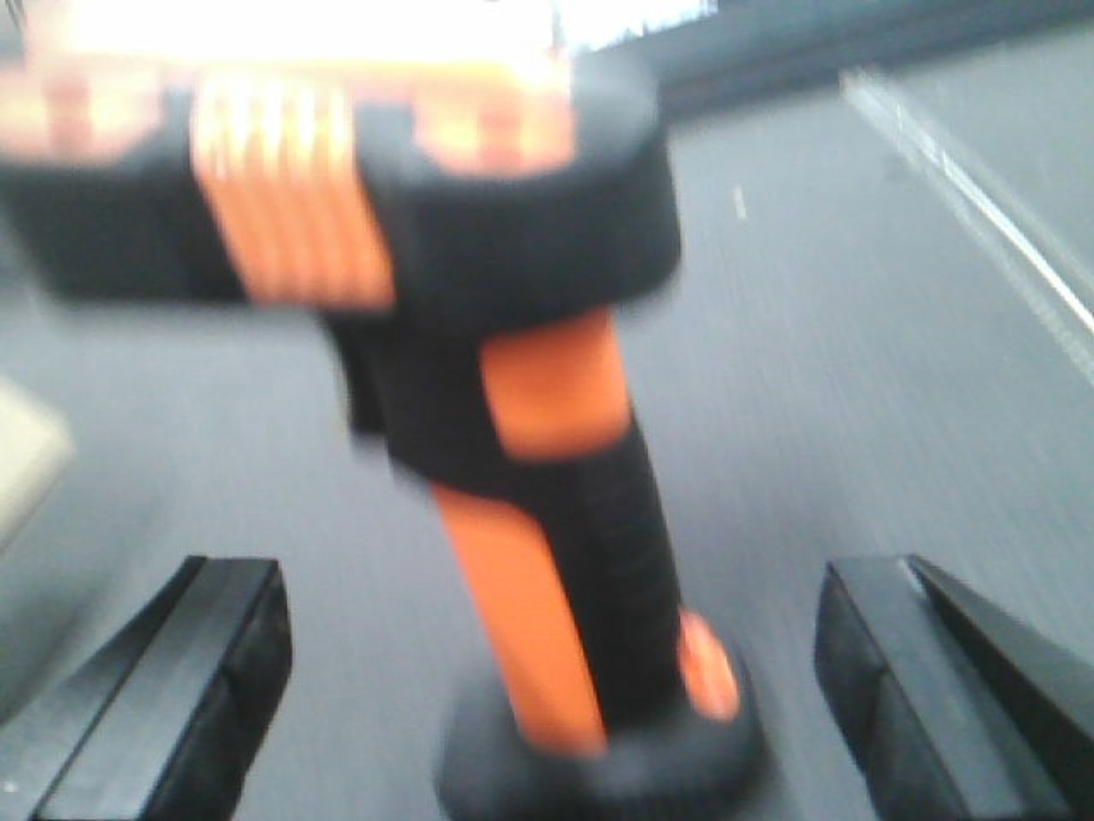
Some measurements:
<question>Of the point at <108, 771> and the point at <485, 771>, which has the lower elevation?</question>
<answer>the point at <485, 771></answer>
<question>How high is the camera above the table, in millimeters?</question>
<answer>about 185 mm</answer>
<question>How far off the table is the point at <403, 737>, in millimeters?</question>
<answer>about 0 mm</answer>
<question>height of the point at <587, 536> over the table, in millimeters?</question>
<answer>about 81 mm</answer>
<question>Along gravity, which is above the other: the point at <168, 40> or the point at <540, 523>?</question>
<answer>the point at <168, 40></answer>
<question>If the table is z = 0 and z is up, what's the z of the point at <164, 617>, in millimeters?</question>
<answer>about 130 mm</answer>
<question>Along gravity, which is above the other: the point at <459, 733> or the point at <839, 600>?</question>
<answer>the point at <839, 600></answer>
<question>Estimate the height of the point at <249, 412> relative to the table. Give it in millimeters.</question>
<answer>about 0 mm</answer>
